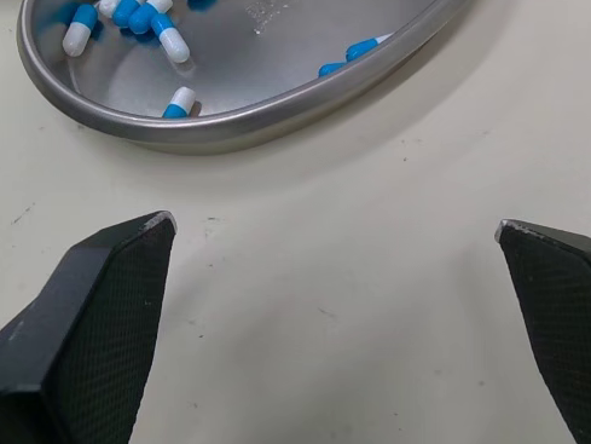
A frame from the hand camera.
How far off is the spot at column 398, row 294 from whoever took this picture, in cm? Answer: 12.9cm
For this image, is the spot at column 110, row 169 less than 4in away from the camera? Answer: no
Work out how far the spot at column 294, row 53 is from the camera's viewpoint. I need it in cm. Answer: 17.0cm
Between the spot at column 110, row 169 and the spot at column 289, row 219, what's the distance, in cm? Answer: 6.3cm
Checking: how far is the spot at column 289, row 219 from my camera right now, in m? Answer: 0.142m
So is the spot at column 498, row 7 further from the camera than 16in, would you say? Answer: no
